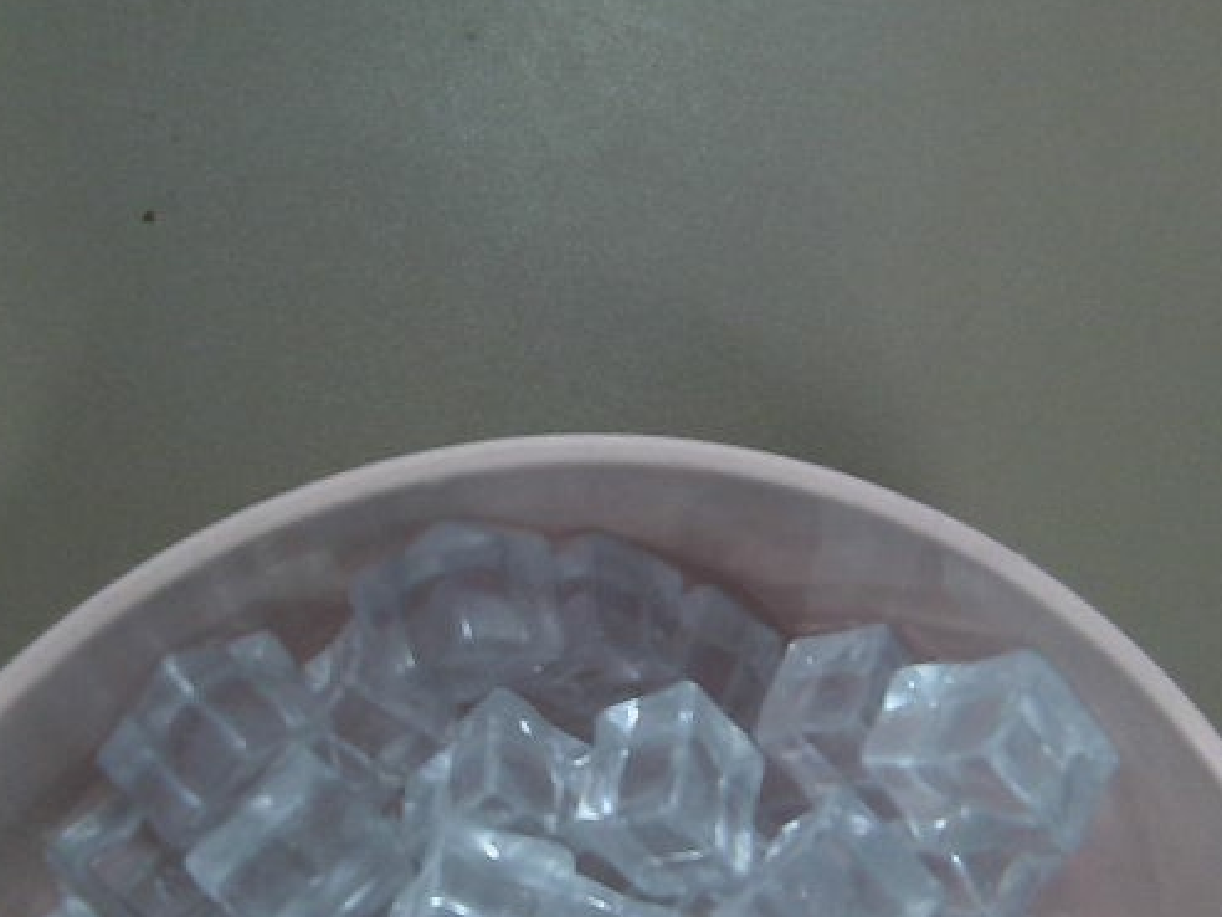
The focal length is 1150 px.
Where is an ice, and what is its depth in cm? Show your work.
Pixel: (676, 774)
Edges: (656, 894), (681, 685)
Apparent size = sqrt((681 - 656)^2 + (894 - 685)^2) = 210 px
Real size ≈ 3.2 cm
Distance from the camera = focal length * real size / apparent size = 1150 * 3.2 / 210 = 17.5 cm
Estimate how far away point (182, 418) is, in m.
0.228
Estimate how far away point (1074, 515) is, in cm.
24.6
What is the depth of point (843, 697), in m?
0.174
